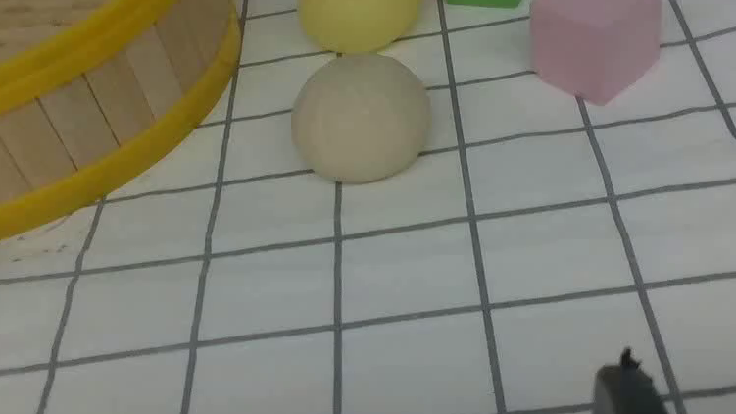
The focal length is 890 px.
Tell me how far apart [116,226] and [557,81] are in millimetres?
178

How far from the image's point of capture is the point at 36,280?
0.325m

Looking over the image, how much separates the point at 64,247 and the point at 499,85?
179mm

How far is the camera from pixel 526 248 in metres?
0.290

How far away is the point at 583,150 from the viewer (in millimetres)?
319

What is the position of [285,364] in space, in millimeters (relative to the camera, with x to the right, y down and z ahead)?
(-26, 49, 275)

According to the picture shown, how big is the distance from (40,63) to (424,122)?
13.6 cm

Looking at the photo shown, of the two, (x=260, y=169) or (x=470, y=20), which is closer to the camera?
(x=260, y=169)

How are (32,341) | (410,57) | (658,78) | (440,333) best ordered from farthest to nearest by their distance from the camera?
(410,57) > (658,78) > (32,341) > (440,333)

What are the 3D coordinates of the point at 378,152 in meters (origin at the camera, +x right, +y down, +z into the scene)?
(0.004, -0.019, 0.314)

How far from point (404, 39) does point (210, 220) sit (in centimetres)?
12.3

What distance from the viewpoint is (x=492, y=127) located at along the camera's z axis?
33.7 cm

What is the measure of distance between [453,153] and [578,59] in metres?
0.057

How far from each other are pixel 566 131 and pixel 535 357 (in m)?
0.101

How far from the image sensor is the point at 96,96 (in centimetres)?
32.9

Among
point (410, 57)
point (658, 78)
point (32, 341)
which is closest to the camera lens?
point (32, 341)

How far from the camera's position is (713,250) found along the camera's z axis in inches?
10.87

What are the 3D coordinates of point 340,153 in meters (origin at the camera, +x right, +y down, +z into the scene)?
(-0.010, -0.019, 0.315)

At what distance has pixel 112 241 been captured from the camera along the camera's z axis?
13.06 inches

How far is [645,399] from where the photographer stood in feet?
0.328

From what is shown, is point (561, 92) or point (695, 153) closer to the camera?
point (695, 153)

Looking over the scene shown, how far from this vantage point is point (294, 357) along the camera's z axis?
27.7 cm
